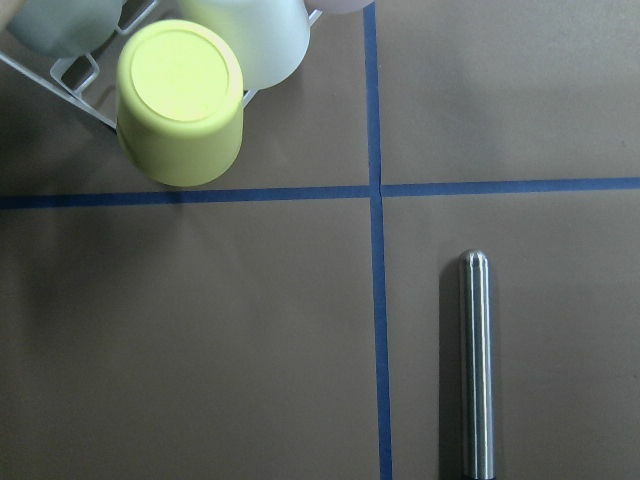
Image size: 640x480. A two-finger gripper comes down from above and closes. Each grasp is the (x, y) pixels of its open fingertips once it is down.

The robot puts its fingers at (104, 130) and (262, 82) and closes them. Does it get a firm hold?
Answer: Yes

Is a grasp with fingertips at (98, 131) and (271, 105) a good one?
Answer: Yes

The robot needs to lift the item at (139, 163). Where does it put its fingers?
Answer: [[111, 148], [252, 52]]

